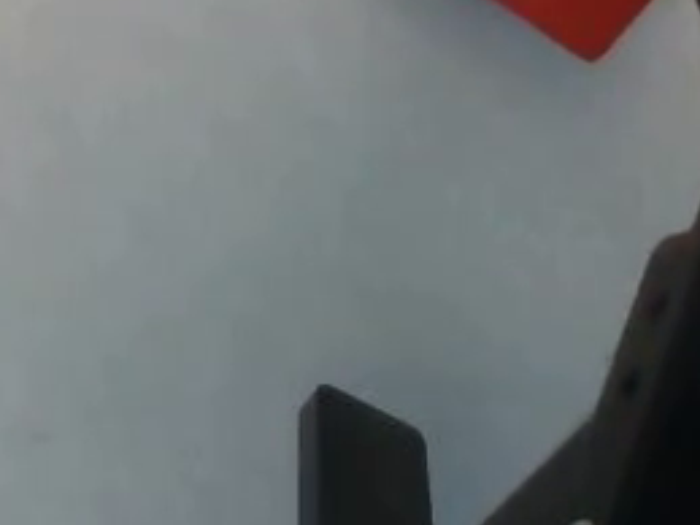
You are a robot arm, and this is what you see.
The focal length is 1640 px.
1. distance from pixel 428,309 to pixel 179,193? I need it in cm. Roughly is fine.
6
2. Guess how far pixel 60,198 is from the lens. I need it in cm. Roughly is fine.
34
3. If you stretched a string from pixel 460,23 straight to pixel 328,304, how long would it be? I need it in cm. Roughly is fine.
7
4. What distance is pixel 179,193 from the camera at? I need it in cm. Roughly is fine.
34
